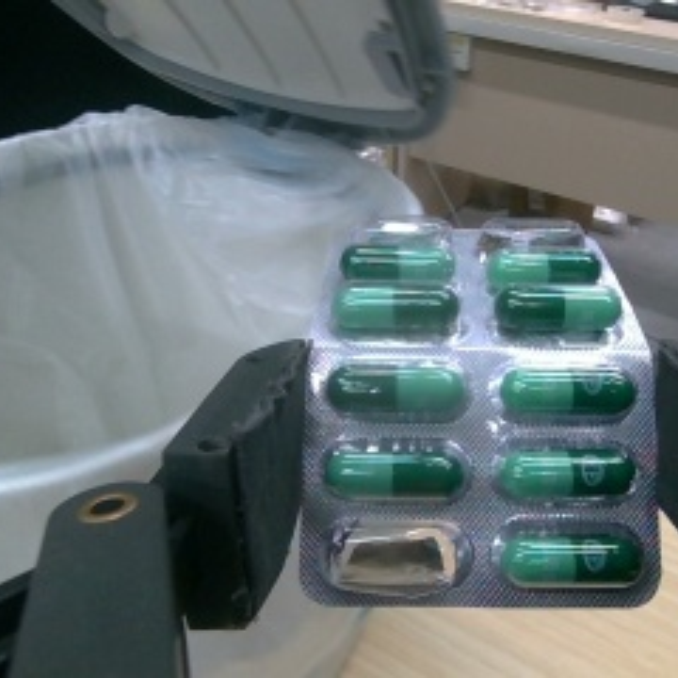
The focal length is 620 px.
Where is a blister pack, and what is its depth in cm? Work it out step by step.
Position in the image: (478, 436)
Endpoints: (309, 412), (651, 412)
Size in the image = 651 − 309 = 342 px
Real size ≈ 5.3 cm
Distance = focal length × real size ÷ size in the image = 620 × 5.3 ÷ 342 = 9.6 cm
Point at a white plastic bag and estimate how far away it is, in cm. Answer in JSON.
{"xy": [63, 266], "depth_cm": 28.1}
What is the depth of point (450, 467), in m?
0.093
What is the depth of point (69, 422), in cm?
30.1
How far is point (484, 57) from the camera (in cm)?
148.8
